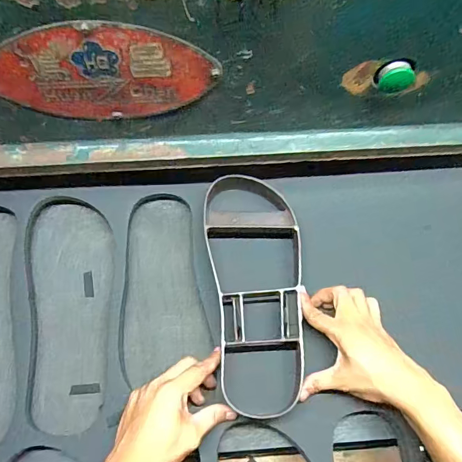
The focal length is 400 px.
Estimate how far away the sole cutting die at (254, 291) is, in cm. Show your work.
Endpoints: (245, 176), (271, 419)
True span ~ 30.4 cm
Span in the image = sqrt((271 - 245)**2 + (419 - 176)**2) = 244 px
Depth = focal length * true span / span in the image = 400 * 30.4 / 244 = 49.8 cm
